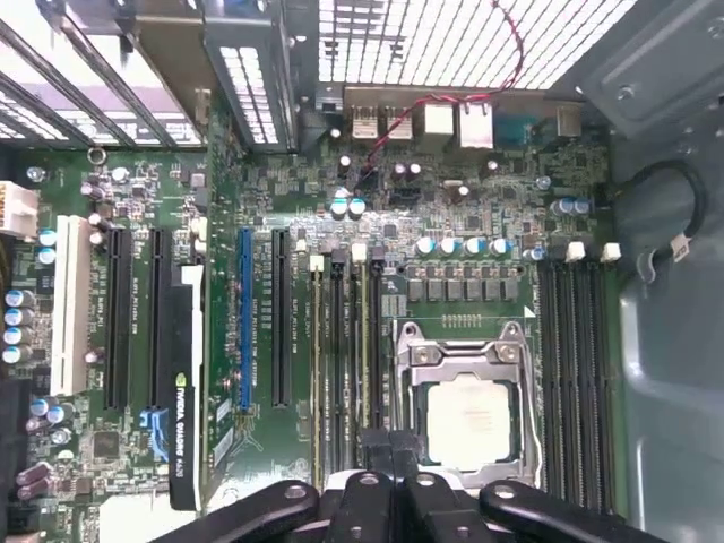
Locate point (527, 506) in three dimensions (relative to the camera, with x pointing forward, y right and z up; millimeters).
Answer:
(99, 37, -51)

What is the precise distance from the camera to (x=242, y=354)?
22.0cm

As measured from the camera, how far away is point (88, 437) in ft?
0.726

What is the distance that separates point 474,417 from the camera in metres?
0.231

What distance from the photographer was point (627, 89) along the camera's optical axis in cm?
18.7

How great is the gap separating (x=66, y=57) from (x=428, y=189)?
170mm

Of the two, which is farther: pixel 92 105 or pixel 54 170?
pixel 54 170

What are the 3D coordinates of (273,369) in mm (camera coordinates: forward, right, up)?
(229, -44, -47)

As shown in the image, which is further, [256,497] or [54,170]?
[54,170]

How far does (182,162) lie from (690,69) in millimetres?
228

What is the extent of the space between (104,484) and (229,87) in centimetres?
19.8

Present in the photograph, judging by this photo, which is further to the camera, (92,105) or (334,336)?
(334,336)

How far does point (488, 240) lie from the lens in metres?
0.247

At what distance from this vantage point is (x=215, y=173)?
17.0 centimetres

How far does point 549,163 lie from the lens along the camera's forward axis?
255mm

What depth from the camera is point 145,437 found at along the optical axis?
0.734 feet

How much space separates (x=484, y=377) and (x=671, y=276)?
104 mm
